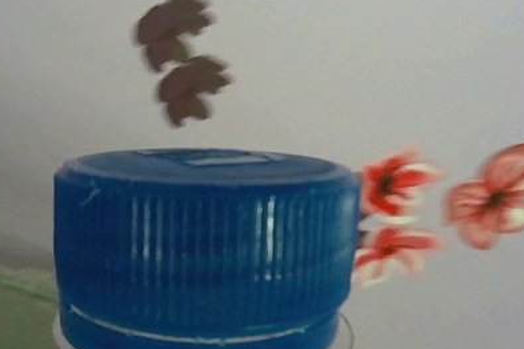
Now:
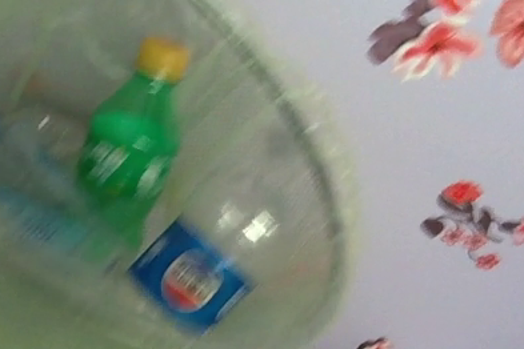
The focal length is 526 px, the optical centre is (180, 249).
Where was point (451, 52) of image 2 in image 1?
[407, 251]
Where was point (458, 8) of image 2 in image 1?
[398, 208]
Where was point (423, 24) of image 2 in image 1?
[364, 230]
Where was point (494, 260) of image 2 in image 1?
out of view
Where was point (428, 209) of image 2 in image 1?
out of view
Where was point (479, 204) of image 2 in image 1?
out of view
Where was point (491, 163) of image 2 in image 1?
[501, 343]
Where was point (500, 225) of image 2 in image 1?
out of view
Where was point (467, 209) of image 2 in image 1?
out of view
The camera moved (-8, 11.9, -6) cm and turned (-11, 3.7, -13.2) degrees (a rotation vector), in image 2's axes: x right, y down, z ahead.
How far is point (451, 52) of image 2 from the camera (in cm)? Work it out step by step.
In image 1: (407, 251)
Lens distortion: small
Without the rotation = (407, 251) rotated by (11, -3.7, 13.2) degrees = (375, 199)
Parallax in y = 199 - 52 = 147 px
Pixels from centre = 199 - 249 = -50 px
Depth = (focal length · move down - pixels from centre · move ahead) / parallax = (526 · 11.9 - (-50) · (-6)) / 147 = (6259.4 - 300) / 147 = 5959.4 / 147 = 40.5 cm
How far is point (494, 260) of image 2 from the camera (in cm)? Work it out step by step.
In image 1: out of view, so can't triangulate
Depth by eye ≈ 52.9 cm
